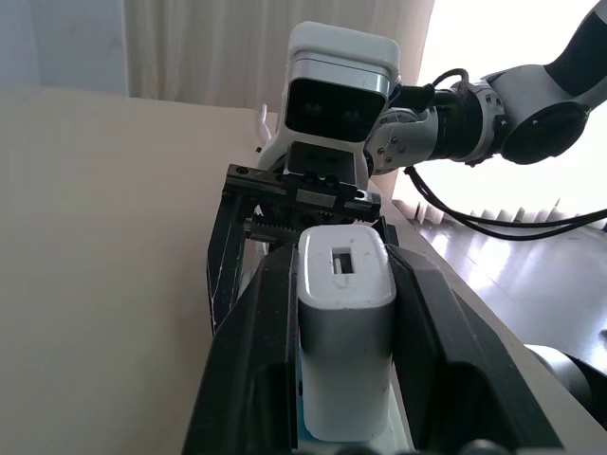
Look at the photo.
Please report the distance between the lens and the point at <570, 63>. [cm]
I'd say 26.6 centimetres.
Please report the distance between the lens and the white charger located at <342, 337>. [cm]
I'd say 8.2 centimetres.
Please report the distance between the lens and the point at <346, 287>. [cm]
I'd say 8.3 centimetres.
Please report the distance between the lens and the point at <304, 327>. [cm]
I'd say 8.3 centimetres.
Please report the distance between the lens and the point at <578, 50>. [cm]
I'd say 26.2 centimetres.
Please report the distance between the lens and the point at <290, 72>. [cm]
I'd say 15.2 centimetres.
